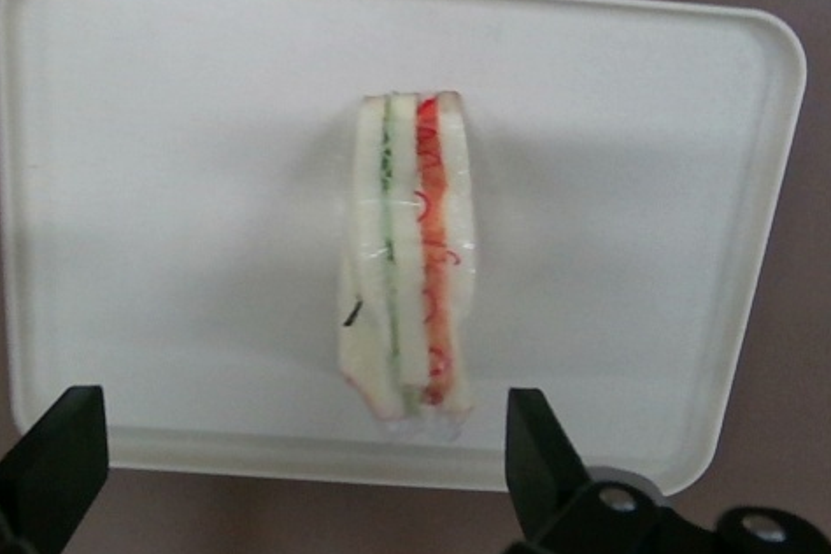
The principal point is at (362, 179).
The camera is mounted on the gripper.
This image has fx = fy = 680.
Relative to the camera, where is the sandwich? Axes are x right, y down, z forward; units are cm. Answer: (1.9, 3.4, 26.8)
